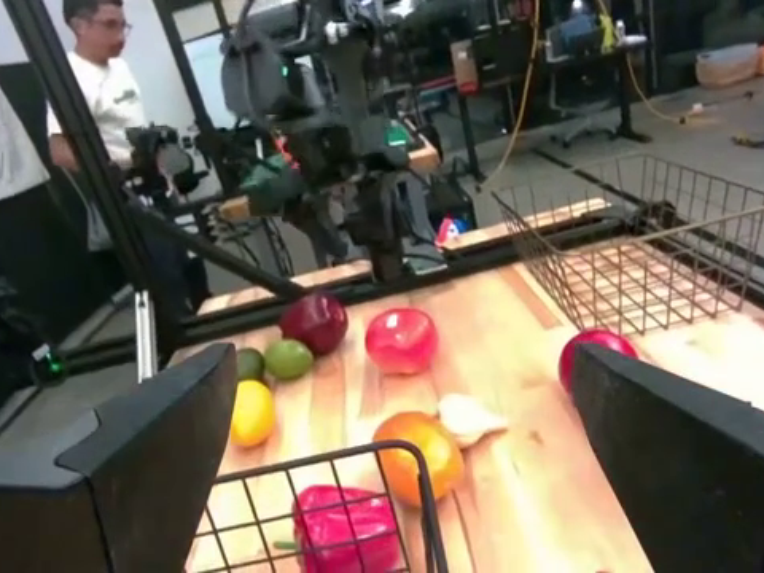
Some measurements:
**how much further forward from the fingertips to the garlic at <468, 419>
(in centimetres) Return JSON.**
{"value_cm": 28.1}

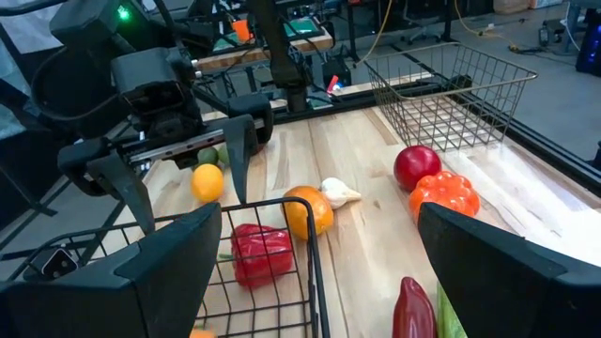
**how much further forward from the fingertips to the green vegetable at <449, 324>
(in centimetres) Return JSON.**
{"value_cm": 9.4}

